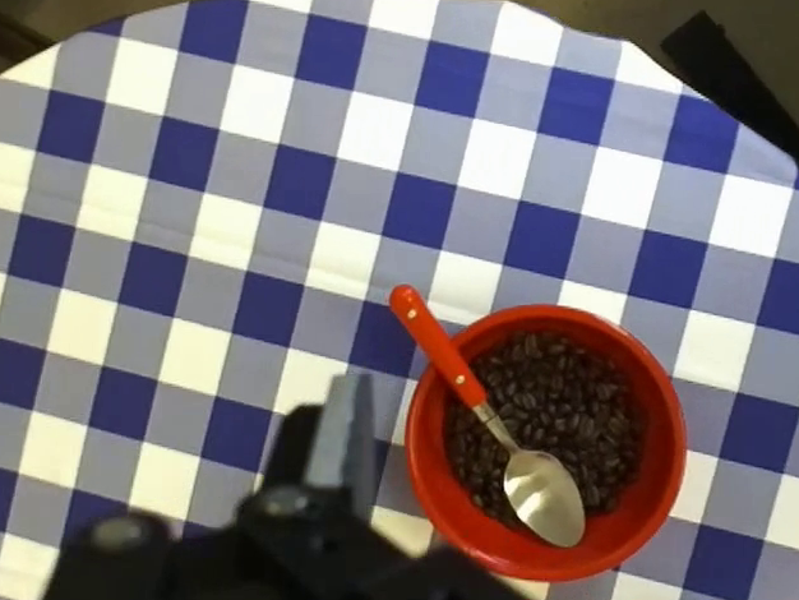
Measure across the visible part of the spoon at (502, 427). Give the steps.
Physical size ≈ 16.4 cm
Opposite edges: (438, 321), (574, 544)
Size in the image = sqrt((574 - 438)^2 + (544 - 321)^2) = 261 px
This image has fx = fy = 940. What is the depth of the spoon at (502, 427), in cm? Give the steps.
Depth = focal length * physical size / size in the image = 940 * 16.4 / 261 = 59.1 cm
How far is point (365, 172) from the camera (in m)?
0.616
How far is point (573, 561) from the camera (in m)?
0.566
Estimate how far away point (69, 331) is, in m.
0.644
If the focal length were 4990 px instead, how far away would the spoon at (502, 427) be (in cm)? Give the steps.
Depth = focal length * physical size / size in the image = 4990 * 16.4 / 261 = 313.5 cm
